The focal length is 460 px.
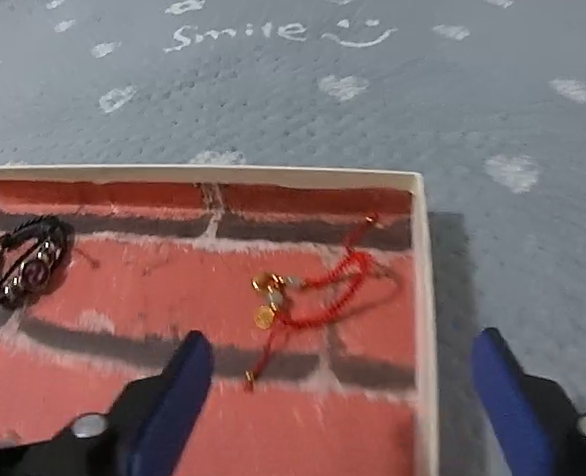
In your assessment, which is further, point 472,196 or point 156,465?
point 472,196

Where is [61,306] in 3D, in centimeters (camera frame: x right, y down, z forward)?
(-13.7, 4.1, 24.5)

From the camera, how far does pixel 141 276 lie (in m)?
0.254

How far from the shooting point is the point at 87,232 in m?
0.280

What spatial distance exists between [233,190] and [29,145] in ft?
0.760

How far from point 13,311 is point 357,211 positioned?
22.0 cm

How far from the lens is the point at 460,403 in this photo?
192mm

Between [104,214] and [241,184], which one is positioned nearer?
[241,184]

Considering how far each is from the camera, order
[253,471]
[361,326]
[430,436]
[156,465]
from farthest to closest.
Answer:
[361,326]
[253,471]
[430,436]
[156,465]

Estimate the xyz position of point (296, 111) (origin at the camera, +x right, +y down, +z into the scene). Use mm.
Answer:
(2, -96, 344)

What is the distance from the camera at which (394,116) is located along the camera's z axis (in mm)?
332

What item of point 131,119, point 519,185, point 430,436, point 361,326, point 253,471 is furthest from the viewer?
point 131,119

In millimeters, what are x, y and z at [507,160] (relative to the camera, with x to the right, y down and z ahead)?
(147, -53, 290)

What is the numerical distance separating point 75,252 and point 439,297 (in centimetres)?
22.0

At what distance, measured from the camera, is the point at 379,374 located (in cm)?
20.4

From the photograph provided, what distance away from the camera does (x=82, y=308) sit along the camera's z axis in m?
0.243

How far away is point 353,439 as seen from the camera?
0.607 feet

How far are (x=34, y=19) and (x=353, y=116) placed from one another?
60.6 centimetres

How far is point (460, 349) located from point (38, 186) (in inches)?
11.35

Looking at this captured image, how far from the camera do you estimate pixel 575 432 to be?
6.5 centimetres

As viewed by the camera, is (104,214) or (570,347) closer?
(570,347)

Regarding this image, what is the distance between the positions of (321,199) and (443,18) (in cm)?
32.2

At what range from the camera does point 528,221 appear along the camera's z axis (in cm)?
25.3
